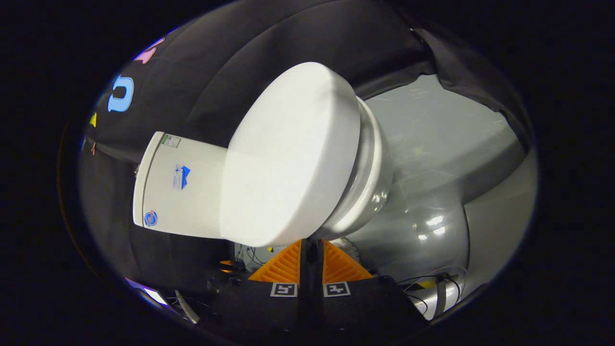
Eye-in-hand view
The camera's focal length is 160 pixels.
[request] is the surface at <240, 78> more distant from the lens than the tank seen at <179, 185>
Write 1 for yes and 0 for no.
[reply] 1
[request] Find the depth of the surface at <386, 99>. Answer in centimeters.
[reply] 54.0cm
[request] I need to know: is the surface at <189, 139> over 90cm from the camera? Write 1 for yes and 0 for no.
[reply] 0
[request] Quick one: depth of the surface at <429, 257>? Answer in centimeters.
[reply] 31.9cm
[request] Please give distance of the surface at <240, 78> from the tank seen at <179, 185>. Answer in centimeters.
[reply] 49.7cm
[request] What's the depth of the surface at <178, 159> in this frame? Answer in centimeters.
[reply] 35.5cm
